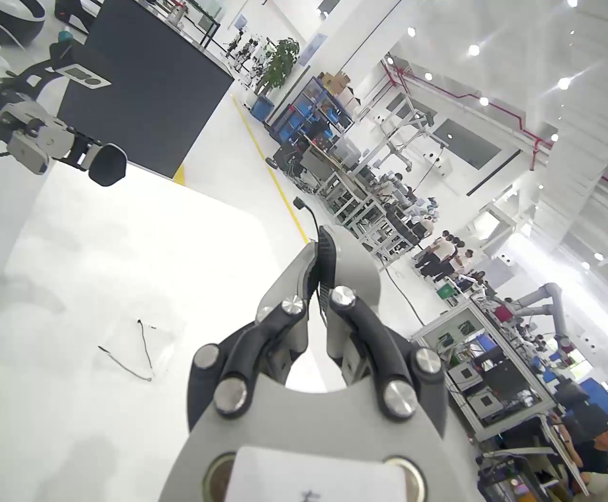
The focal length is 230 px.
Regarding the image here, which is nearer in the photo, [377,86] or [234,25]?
[234,25]

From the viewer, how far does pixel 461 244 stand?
5210 millimetres

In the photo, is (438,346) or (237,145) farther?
(237,145)

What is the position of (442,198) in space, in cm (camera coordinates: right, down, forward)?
(363.7, -138.1, 579.8)

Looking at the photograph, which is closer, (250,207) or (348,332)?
(348,332)

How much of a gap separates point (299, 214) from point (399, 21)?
175.08 inches

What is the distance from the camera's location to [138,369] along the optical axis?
0.342 m

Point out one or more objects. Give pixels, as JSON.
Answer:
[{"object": "thin black strip", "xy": [298, 203]}]

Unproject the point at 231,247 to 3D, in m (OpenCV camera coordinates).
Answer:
(-0.218, -0.013, 0.699)

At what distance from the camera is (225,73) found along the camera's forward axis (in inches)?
52.70

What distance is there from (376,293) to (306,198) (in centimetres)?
450.3

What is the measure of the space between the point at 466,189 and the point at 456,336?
14.703ft

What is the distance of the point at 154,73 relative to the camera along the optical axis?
116.3 centimetres

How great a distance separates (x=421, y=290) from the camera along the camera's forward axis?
17.701ft

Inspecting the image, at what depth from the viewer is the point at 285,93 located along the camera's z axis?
4.771m

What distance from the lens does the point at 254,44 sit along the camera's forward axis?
4.923 metres

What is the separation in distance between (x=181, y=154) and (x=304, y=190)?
3253 mm

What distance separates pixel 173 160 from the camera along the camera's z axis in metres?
1.678
